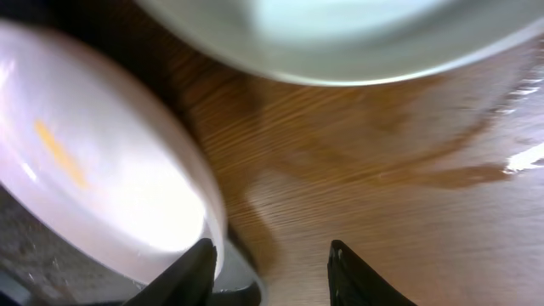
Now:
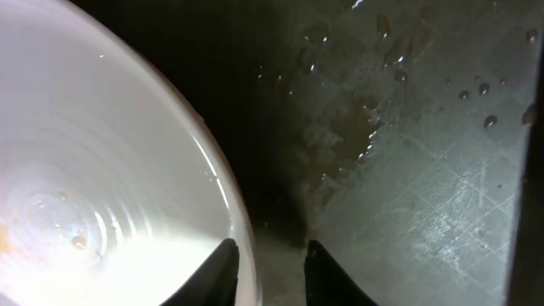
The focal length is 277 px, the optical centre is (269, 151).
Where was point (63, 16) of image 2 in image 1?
out of view
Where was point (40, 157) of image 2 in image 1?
out of view
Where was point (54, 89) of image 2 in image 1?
out of view
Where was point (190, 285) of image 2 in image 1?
on the gripper
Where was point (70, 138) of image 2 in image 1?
out of view
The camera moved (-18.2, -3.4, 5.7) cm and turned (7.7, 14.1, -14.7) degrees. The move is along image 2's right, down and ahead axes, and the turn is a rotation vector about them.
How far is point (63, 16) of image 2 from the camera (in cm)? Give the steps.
Same point in image 1: out of view, so can't triangulate
Depth ≈ 8.7 cm
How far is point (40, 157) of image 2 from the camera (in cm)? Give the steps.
Same point in image 1: out of view, so can't triangulate
Depth ≈ 10.3 cm
